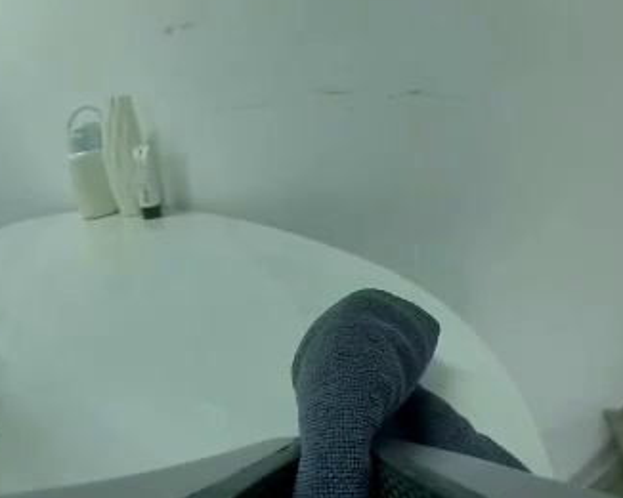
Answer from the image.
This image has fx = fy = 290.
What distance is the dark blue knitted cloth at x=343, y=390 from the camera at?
roughly 9.0 cm

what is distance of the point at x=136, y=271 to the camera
roughly 28.7 cm

